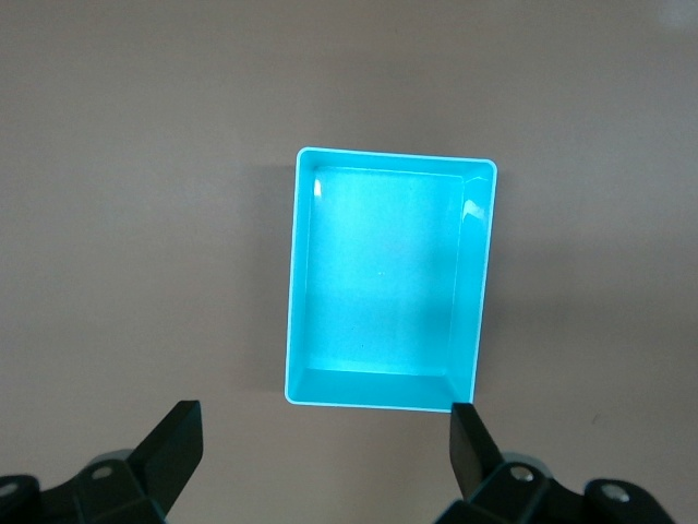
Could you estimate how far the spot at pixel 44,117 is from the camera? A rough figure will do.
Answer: Approx. 59 cm.
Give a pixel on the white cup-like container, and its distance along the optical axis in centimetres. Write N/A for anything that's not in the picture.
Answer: N/A
